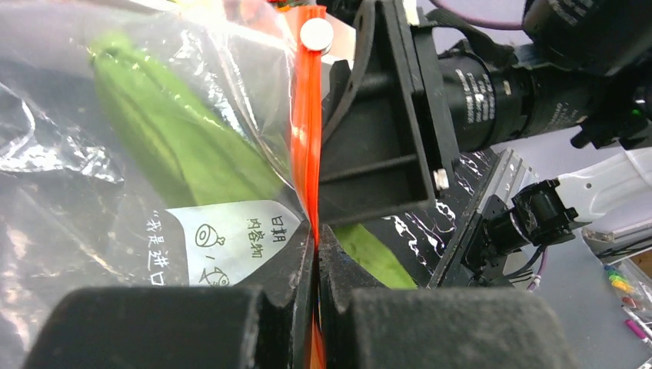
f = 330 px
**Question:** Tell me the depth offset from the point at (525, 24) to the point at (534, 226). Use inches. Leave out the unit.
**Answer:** 11.8

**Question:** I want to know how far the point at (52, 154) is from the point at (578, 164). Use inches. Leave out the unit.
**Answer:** 34.8

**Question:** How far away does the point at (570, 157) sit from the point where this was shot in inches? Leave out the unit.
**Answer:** 27.4

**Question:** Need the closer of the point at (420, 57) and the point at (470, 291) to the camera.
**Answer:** point at (470, 291)

